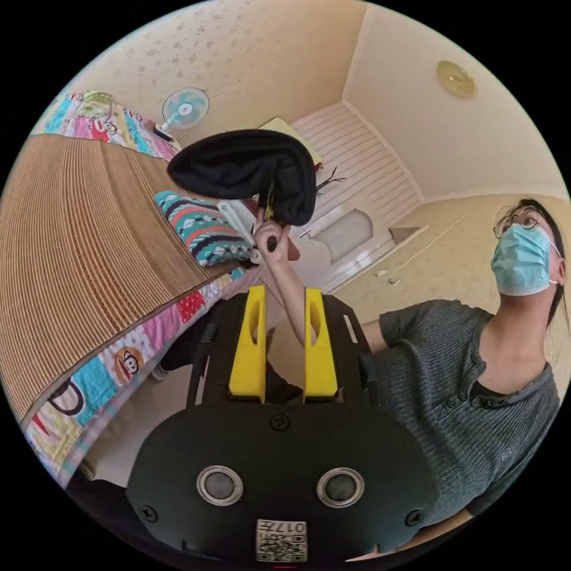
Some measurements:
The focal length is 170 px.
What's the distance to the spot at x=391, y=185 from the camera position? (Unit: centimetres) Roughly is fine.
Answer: 210 centimetres
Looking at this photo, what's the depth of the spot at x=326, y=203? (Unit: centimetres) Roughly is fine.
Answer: 235 centimetres
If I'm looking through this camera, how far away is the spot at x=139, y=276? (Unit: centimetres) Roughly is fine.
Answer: 36 centimetres
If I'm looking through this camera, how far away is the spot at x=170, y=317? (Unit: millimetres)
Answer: 417 millimetres
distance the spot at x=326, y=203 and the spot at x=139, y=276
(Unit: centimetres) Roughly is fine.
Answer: 259 centimetres
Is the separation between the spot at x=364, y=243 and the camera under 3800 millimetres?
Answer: yes
